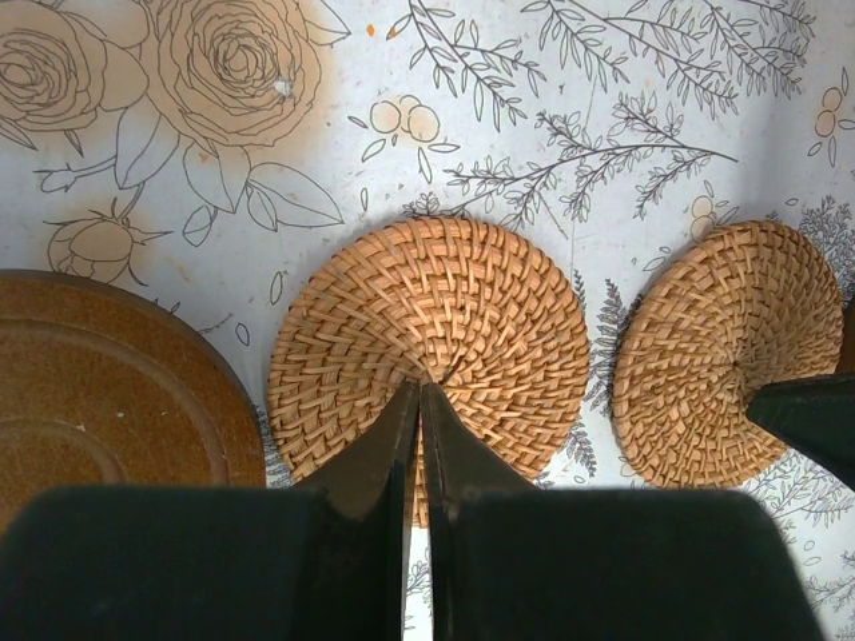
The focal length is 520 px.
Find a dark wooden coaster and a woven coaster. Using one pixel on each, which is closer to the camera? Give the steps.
Dark wooden coaster: pixel (116, 394), depth ≈ 12.3 cm
Woven coaster: pixel (449, 301), depth ≈ 14.6 cm
Depths: 12.3 < 14.6
Answer: dark wooden coaster
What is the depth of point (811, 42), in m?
0.171
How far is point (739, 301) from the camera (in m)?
0.183
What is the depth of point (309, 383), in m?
0.141
